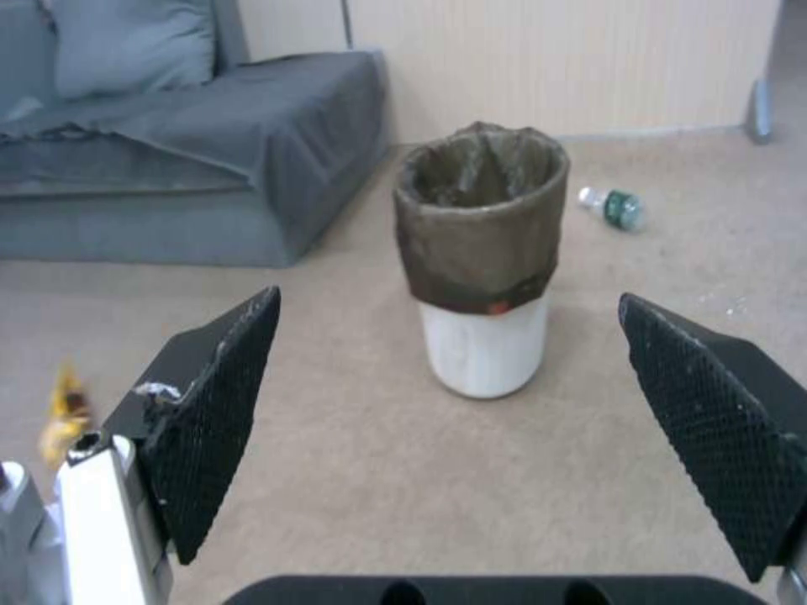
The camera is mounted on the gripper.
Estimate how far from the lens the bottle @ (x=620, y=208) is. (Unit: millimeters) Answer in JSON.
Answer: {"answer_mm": 946}
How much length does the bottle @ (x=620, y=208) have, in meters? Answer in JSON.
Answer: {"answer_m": 0.164}
